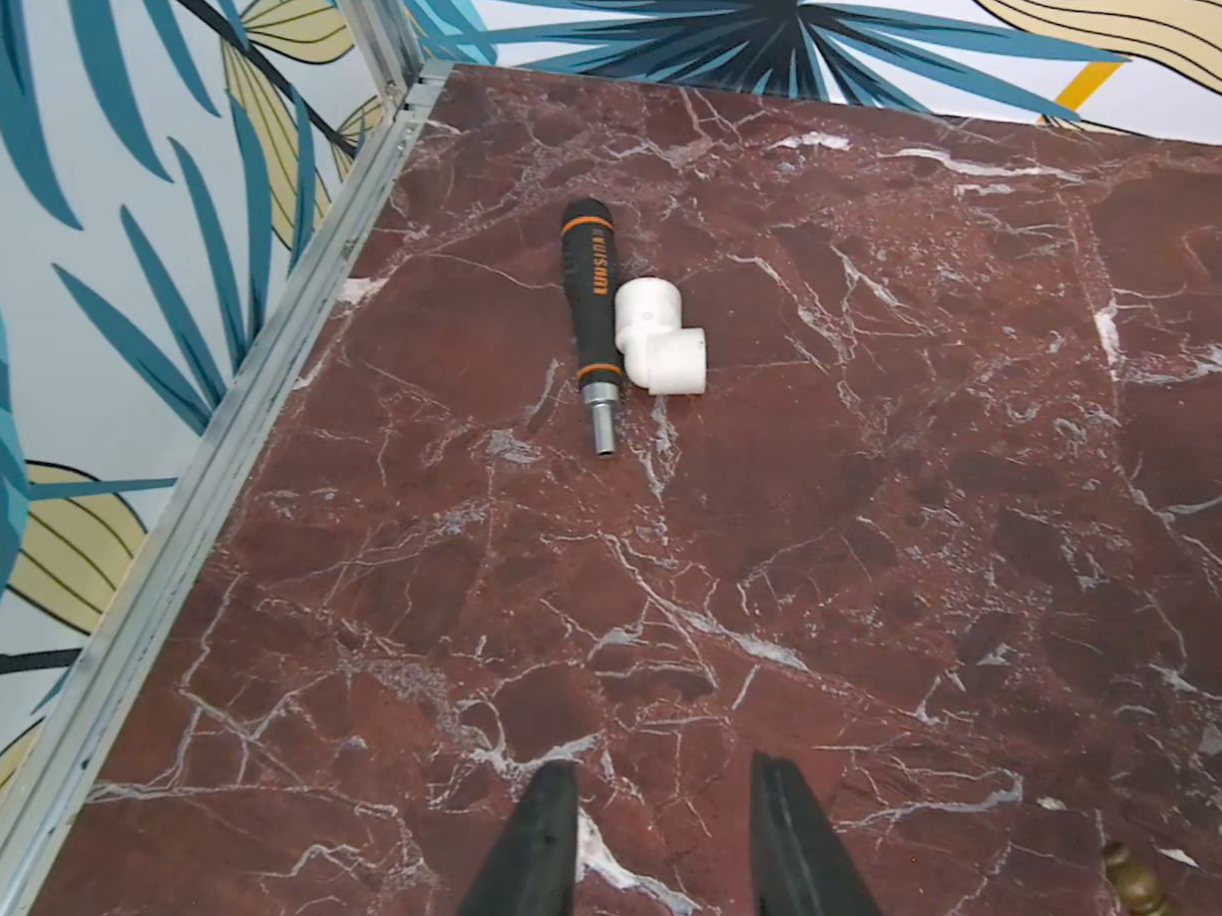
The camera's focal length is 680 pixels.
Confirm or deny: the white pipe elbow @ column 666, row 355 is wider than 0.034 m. Yes.
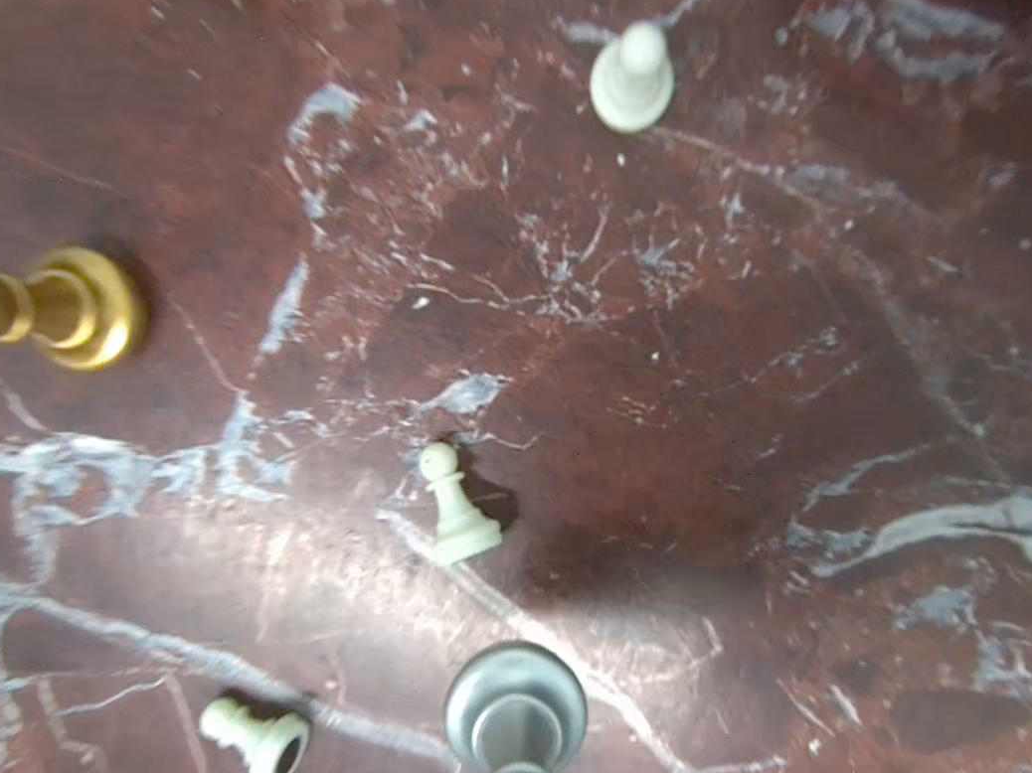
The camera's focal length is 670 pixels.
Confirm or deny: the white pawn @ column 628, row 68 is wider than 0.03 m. No.
